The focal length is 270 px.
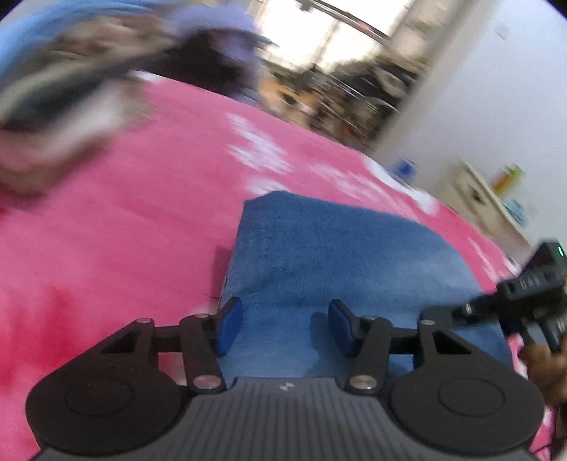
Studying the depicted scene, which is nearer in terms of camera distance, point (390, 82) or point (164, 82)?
point (164, 82)

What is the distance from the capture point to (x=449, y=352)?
71 millimetres

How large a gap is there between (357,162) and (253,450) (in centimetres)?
47.5

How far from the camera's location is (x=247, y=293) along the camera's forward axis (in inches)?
6.07

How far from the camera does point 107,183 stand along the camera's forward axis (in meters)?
0.21

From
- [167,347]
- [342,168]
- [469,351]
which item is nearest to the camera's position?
[469,351]

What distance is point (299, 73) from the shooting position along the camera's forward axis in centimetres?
177.3

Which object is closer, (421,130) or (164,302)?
(164,302)

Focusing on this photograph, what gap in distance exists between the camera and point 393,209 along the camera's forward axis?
1.340 feet

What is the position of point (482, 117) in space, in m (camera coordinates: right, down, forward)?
(1.134, -0.669, 1.097)

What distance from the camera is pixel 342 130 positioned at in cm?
181.7

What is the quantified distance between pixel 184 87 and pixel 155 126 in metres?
0.14

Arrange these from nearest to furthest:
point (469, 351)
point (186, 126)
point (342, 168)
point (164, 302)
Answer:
1. point (469, 351)
2. point (164, 302)
3. point (186, 126)
4. point (342, 168)

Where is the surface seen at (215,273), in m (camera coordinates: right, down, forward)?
(-0.054, 0.034, 0.204)

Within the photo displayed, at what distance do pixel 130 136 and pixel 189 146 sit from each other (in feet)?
0.25

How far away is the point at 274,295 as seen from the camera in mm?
155

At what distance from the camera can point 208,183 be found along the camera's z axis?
0.27m

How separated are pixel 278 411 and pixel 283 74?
2901 mm

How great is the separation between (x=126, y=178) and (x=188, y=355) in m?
0.22

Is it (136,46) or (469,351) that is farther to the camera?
(136,46)

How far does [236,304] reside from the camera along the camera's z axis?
0.407 feet

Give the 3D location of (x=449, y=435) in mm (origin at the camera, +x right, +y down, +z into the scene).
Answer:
(35, 42, 34)

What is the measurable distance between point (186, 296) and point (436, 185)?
1669 mm
